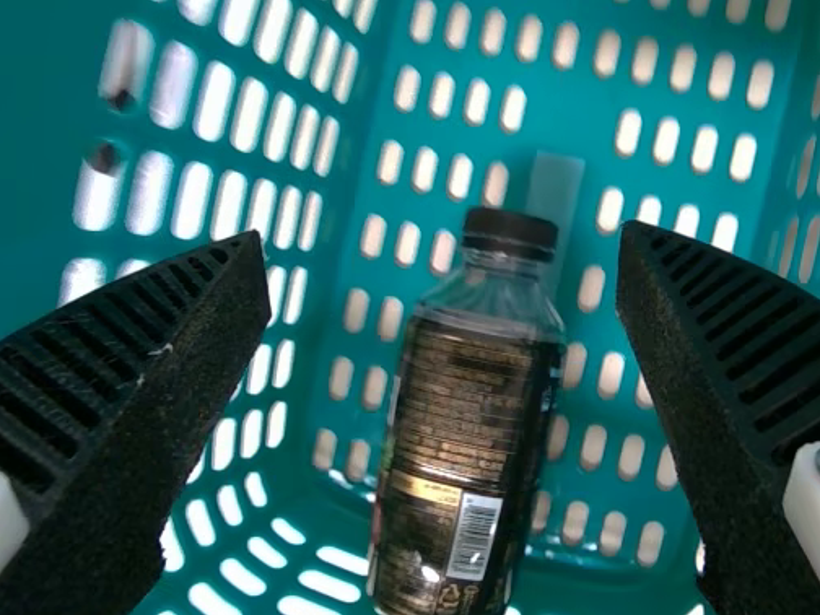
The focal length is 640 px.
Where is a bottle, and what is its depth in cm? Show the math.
Pixel: (482, 350)
Edge pixels: (391, 407), (546, 438)
Apparent span = √((546 − 391)² + (438 − 407)²) = 158 px
True span ≈ 6.1 cm
Depth = focal length × true span / apparent span = 640 × 6.1 / 158 = 24.7 cm
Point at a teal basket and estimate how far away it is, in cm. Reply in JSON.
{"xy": [331, 57], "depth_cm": 27.4}
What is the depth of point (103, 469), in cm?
7.9
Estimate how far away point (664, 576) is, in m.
0.292
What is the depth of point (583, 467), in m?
0.297
